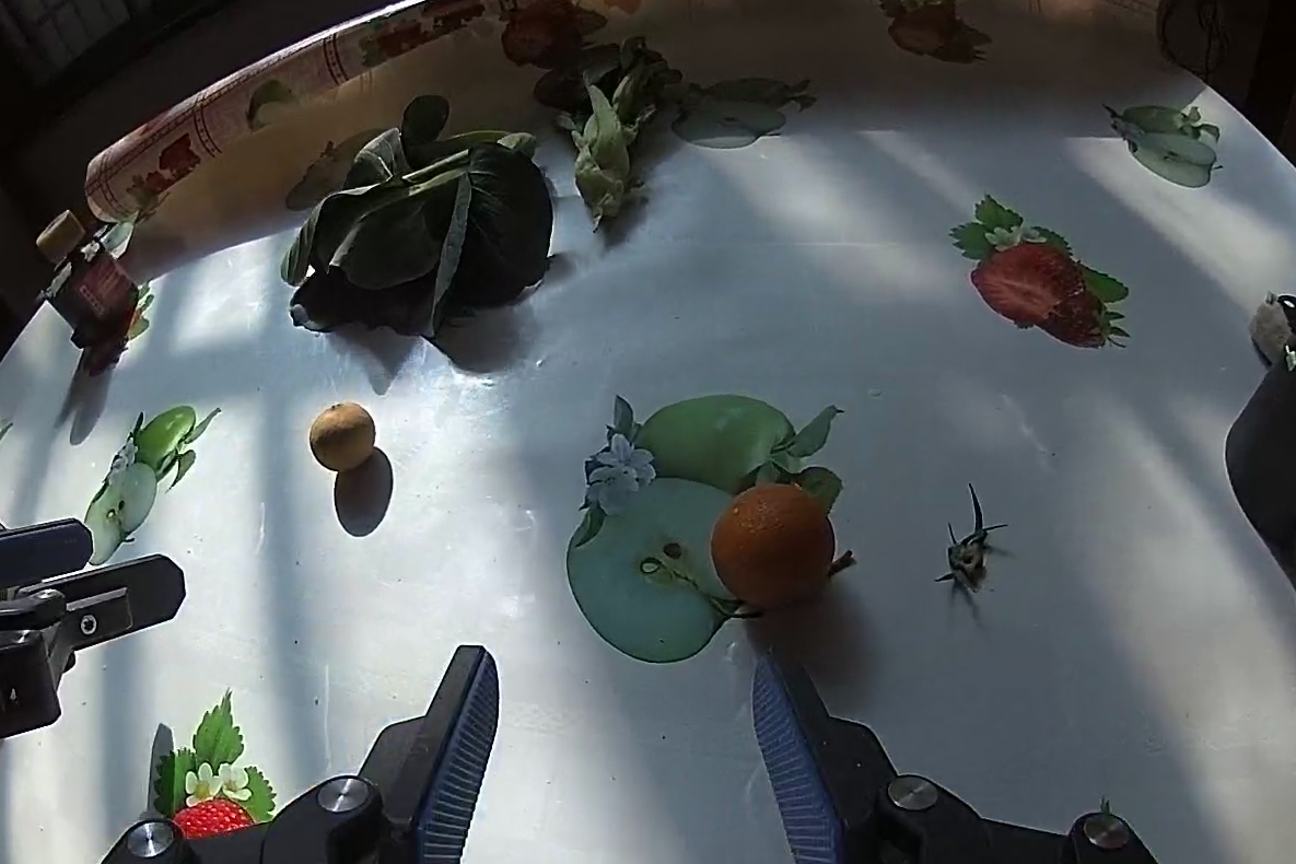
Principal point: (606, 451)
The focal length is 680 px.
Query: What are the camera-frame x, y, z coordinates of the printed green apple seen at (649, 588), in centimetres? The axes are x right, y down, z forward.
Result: [1.0, 2.6, 18.9]
